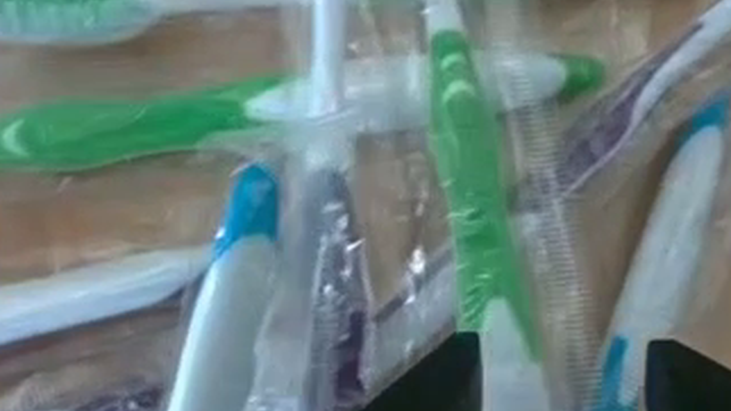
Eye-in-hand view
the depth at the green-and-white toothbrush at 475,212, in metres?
It's 0.131 metres away.
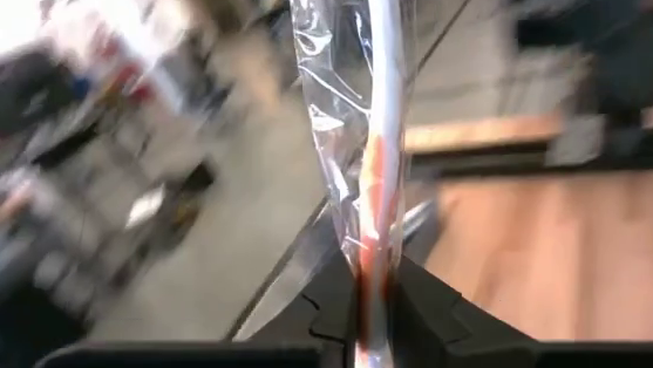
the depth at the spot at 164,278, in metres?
It's 2.514 metres away.
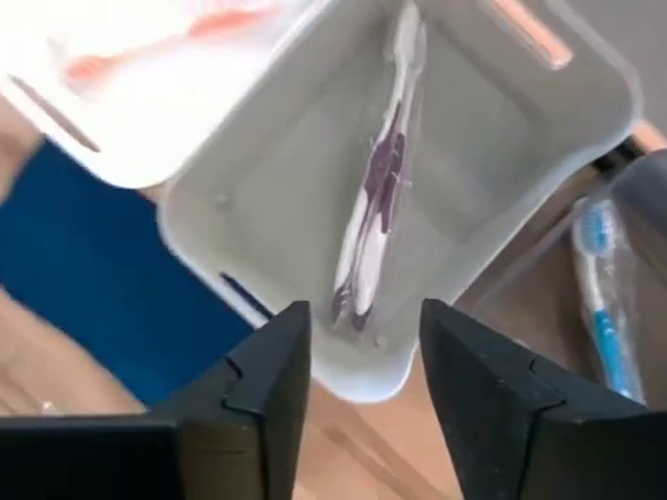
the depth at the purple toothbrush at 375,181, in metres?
It's 0.274 metres away.
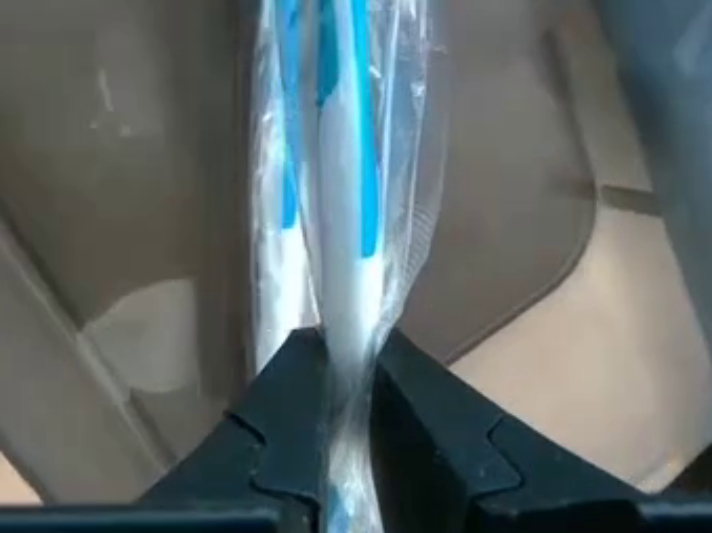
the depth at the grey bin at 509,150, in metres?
It's 0.155 metres away.
